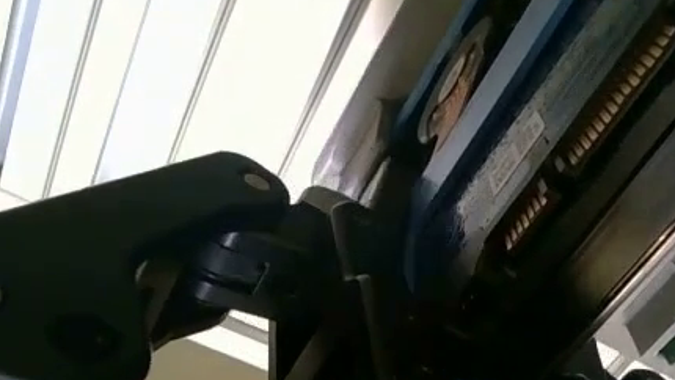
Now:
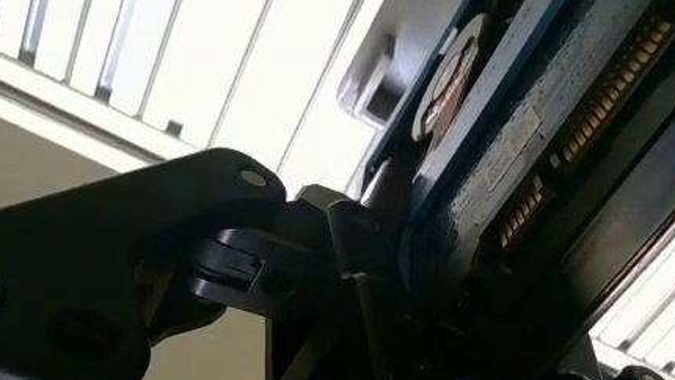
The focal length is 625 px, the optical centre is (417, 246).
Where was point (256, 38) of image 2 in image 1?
[194, 104]
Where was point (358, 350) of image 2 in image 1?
on the gripper
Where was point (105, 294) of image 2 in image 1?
on the gripper
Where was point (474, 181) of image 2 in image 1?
moved
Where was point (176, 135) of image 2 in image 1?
hidden
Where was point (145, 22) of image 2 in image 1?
[38, 83]
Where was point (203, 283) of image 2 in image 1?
on the gripper
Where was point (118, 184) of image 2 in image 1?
on the gripper
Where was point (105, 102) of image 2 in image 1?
out of view
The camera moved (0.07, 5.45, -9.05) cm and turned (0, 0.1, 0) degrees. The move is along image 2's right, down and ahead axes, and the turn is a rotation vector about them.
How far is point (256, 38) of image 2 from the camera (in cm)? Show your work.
In image 1: (194, 104)
Lens distortion: small
With the camera's turn undone = (194, 104) rotated by (0, -0.1, 0) degrees = (193, 104)
Shift in y = 104 - 38 = 66 px
Pixels from centre = 104 - 246 = -142 px
Depth = (focal length * move down - pixels from centre * move ahead) / shift = (625 * 5.45 - (-142) * (-9.05)) / 66 = (3406.25 - 1285.1) / 66 = 2121.15 / 66 = 32.1 cm
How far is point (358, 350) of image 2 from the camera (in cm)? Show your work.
In image 1: it moves with the camera, so can't triangulate
Estimated depth: about 8.6 cm
